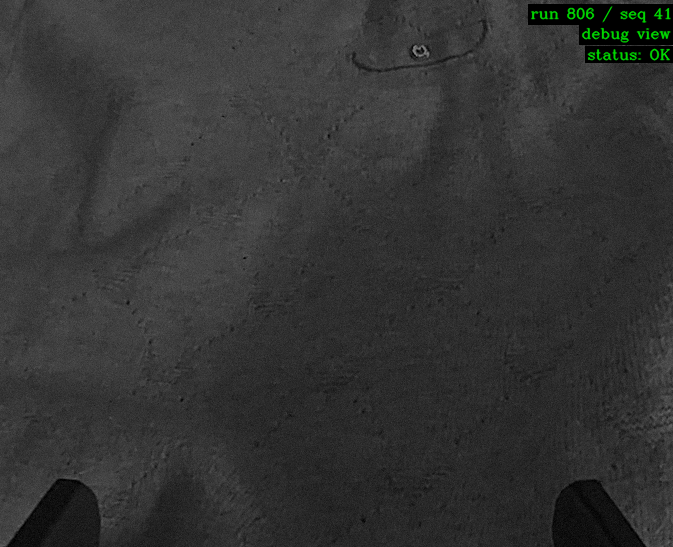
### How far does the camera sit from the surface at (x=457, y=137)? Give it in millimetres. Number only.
253

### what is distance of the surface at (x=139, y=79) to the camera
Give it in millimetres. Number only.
307

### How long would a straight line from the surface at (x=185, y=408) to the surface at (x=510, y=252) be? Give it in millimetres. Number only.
118

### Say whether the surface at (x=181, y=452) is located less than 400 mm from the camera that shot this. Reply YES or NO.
YES

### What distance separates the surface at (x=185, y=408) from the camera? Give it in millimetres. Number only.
196

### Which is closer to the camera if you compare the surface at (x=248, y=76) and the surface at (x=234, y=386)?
surface at (x=234, y=386)

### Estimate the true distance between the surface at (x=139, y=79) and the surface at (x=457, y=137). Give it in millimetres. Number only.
167

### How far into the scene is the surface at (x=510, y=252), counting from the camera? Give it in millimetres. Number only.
207

